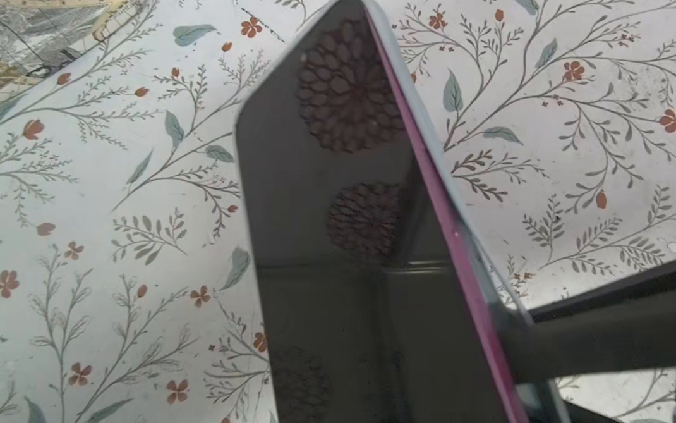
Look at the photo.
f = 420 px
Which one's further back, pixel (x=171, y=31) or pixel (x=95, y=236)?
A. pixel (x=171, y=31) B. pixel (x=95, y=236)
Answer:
A
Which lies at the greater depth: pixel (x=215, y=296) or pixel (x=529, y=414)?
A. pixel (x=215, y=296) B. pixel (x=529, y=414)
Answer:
A
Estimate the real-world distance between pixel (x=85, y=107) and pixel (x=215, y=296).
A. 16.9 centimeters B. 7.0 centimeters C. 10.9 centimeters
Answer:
A
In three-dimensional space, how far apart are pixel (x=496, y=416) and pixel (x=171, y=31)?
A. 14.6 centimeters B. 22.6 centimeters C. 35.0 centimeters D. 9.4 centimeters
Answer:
C
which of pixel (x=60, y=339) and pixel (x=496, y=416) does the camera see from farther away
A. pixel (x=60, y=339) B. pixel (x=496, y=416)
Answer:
A
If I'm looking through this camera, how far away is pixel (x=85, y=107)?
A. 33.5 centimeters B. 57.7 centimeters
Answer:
A
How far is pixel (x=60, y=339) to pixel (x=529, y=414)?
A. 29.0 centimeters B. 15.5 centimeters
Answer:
A
